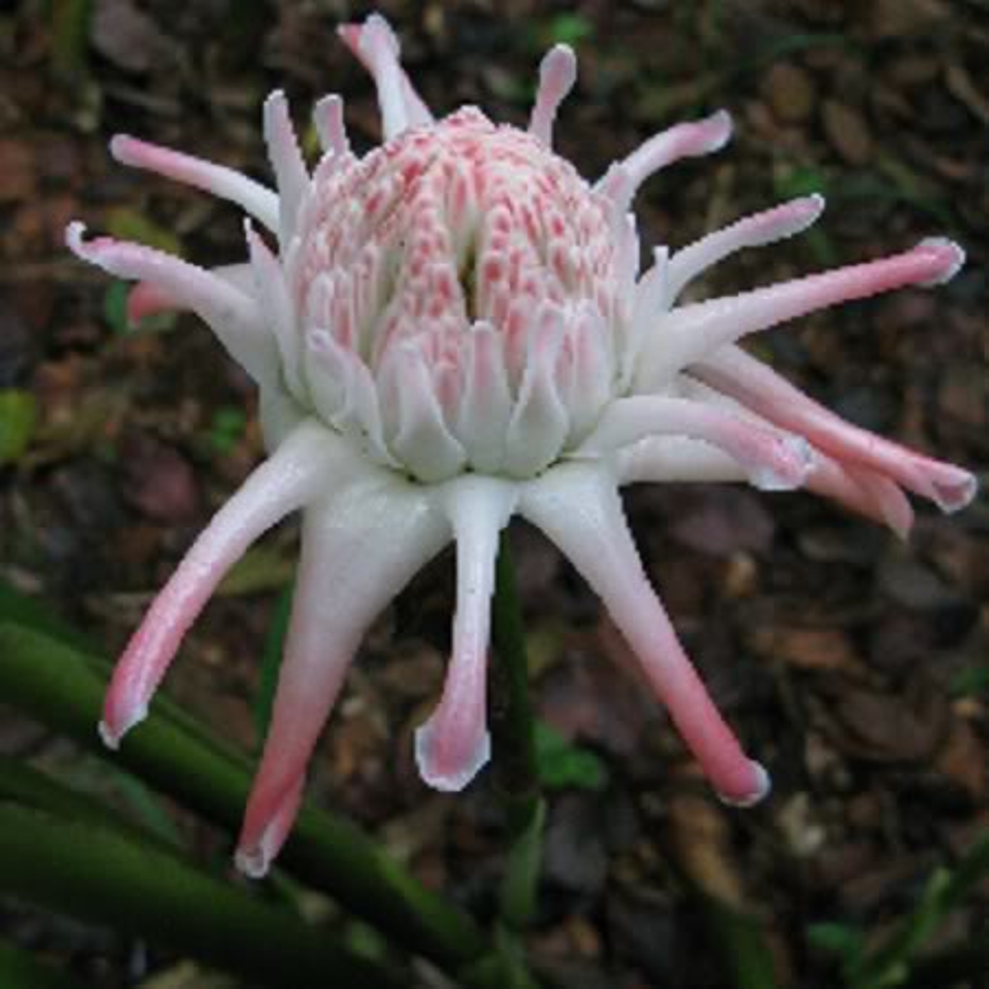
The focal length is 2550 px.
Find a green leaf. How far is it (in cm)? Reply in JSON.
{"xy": [271, 662], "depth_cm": 54.5}
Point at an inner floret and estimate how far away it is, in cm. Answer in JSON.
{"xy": [460, 302], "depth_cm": 41.0}
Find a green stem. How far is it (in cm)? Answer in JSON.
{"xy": [515, 750], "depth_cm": 49.9}
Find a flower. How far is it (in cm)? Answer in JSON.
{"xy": [484, 398], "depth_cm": 40.6}
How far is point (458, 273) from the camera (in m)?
0.414
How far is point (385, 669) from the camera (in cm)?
71.0
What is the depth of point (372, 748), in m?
0.691
